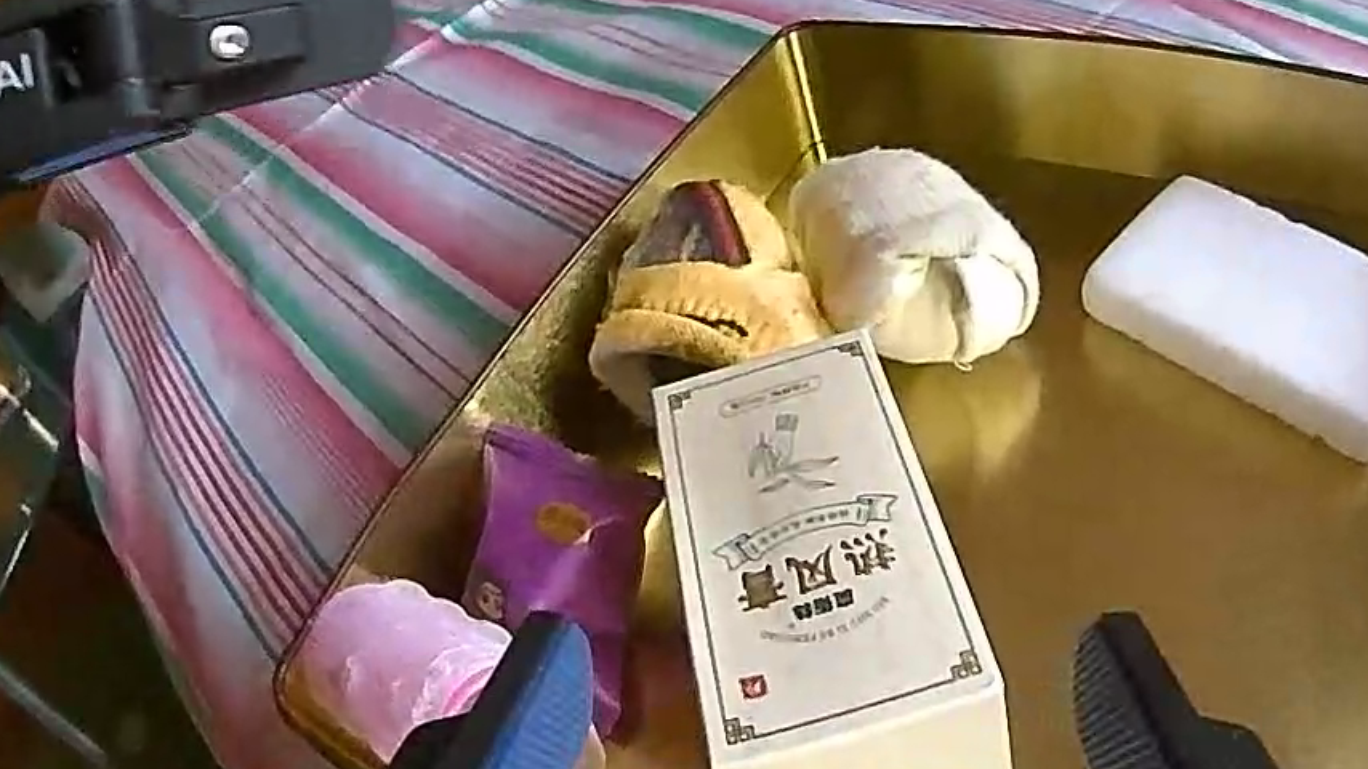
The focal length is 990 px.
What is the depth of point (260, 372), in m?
0.343
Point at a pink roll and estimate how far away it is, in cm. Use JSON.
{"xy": [390, 664], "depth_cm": 17.0}
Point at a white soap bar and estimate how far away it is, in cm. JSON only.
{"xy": [1264, 311], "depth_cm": 25.1}
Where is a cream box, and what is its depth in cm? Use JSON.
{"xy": [828, 607], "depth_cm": 17.4}
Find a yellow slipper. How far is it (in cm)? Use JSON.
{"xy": [692, 285], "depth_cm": 25.6}
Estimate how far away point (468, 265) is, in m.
0.363
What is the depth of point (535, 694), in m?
0.100
